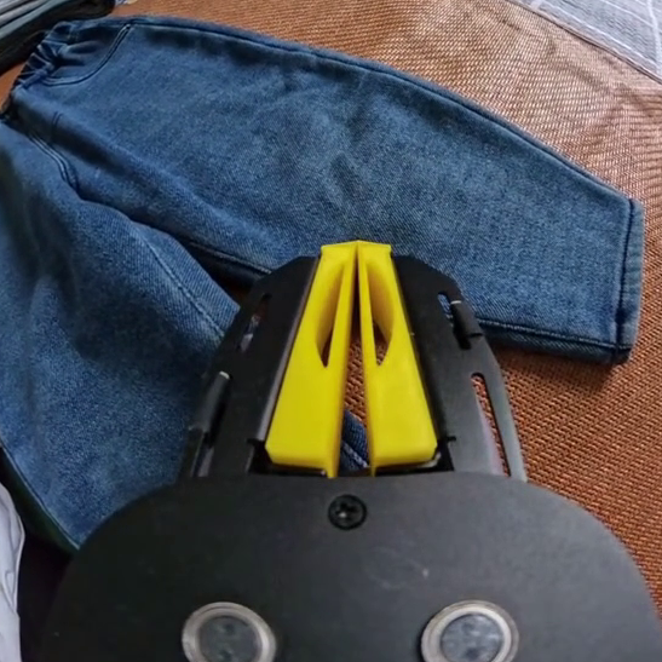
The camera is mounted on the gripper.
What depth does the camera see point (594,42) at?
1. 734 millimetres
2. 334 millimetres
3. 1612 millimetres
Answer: 2
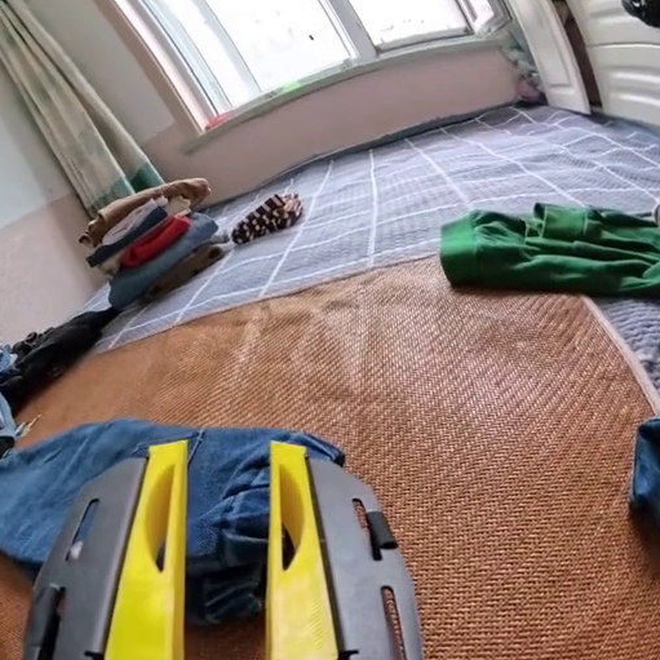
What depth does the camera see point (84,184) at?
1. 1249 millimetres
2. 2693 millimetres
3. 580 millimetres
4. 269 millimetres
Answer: 2
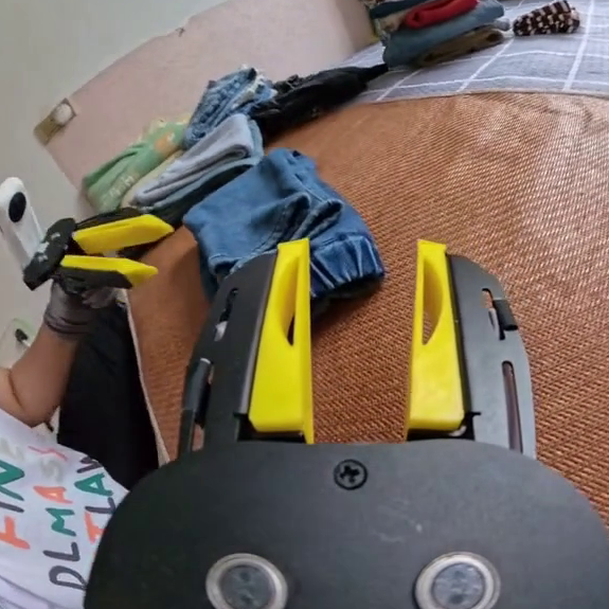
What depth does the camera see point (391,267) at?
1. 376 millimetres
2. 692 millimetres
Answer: 1
